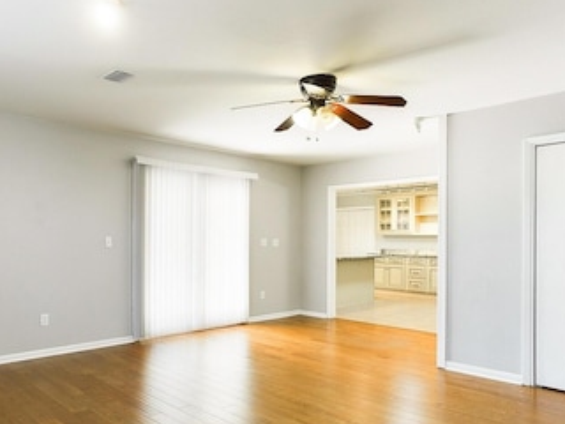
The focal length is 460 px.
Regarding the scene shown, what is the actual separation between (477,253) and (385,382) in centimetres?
150

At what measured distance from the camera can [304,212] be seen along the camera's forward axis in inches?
305

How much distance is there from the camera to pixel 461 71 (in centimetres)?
354

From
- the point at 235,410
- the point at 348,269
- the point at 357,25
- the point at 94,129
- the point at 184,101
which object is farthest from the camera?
the point at 348,269

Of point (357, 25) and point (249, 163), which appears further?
point (249, 163)

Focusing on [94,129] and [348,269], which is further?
[348,269]

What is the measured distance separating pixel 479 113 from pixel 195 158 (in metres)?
3.42

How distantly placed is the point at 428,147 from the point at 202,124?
312 centimetres

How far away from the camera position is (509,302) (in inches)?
171

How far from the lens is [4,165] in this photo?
4303 millimetres

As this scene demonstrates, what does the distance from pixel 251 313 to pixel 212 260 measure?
120 cm

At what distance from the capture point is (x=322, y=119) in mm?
3455

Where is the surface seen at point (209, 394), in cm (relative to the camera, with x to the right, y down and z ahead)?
(-61, 147, 363)

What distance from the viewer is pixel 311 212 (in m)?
7.66

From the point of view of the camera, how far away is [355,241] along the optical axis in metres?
11.4

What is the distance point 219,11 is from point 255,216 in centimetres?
465

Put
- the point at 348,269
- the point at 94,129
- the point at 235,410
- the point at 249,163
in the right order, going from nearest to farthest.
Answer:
the point at 235,410 < the point at 94,129 < the point at 249,163 < the point at 348,269

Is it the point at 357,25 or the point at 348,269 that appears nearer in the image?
the point at 357,25

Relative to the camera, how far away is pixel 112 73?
11.0 feet

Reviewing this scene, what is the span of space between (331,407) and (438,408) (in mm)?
793

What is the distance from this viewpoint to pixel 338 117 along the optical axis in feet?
11.4

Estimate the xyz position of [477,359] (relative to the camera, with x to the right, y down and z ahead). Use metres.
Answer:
(1.78, 1.38, 4.47)

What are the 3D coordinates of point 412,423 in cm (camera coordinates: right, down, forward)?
(86, 145, 324)
